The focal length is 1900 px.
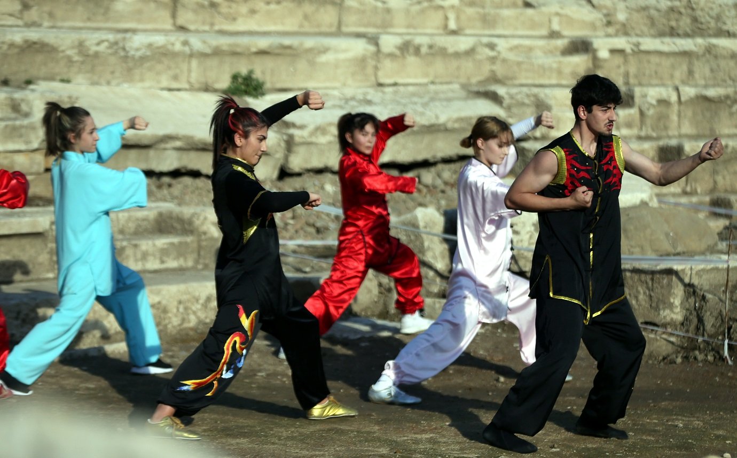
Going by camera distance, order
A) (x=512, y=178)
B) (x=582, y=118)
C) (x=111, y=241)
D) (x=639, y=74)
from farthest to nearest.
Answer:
(x=639, y=74), (x=512, y=178), (x=111, y=241), (x=582, y=118)

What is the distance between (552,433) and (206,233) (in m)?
6.23

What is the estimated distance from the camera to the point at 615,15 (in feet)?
74.8

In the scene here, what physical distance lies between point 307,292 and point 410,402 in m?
3.68

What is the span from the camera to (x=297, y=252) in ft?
52.0

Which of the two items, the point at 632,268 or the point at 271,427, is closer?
the point at 271,427

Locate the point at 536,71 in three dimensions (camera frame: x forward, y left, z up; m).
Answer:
(21.02, -1.85, 1.73)

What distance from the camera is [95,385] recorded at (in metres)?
11.2

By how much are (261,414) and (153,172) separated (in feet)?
22.9

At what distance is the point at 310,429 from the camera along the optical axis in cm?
945

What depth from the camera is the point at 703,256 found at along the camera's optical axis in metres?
13.9

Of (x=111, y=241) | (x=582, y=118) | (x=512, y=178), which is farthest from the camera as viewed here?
(x=512, y=178)

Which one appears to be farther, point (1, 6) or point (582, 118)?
point (1, 6)

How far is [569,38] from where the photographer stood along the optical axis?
21.8 meters

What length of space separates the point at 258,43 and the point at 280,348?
6599 millimetres

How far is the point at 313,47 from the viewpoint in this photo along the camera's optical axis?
63.9 feet

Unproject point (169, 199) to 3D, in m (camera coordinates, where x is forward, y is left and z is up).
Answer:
(16.34, 1.71, 0.25)

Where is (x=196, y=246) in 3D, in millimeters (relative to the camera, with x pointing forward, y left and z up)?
(14828, 1337, -137)

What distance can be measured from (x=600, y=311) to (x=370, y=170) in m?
3.86

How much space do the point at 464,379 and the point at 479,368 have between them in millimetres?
417

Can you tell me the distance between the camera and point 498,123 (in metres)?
10.9

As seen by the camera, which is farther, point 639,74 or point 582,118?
point 639,74

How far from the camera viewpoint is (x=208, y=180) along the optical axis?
1714 centimetres
